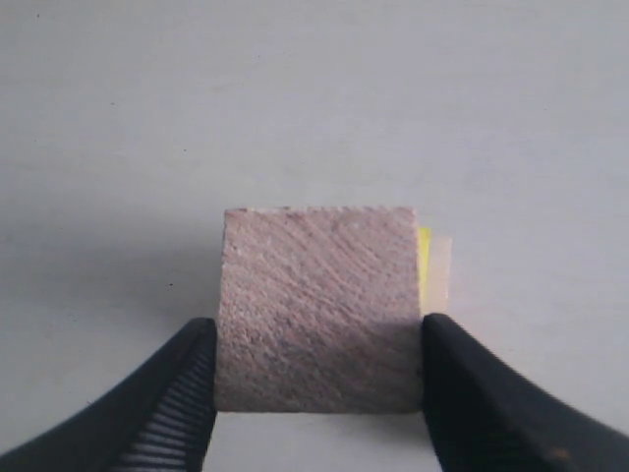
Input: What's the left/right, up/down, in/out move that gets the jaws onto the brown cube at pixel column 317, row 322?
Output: Left 0.0 cm / up 0.7 cm / forward 0.3 cm.
